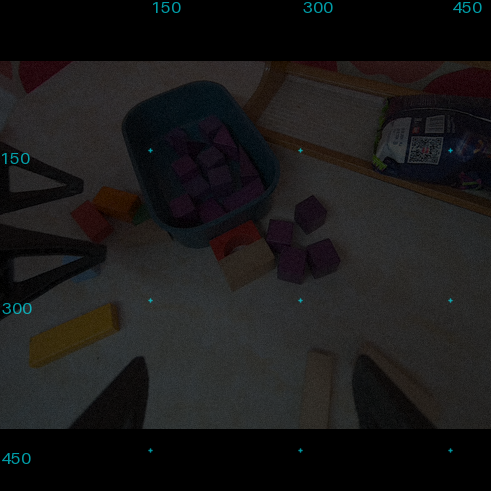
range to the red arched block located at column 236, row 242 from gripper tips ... 10 in
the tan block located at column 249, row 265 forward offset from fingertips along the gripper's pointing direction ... 8 in
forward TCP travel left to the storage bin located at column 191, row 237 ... 8 in
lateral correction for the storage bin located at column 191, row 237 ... Left
